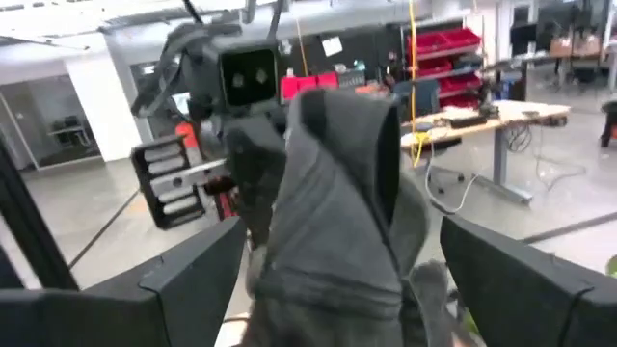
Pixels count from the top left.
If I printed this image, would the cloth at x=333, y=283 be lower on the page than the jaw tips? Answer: yes
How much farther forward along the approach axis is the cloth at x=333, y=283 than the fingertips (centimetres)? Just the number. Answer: 1.0
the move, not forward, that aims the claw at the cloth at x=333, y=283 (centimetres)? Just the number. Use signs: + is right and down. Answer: -0.1, 3.2
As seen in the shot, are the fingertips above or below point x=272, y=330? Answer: above
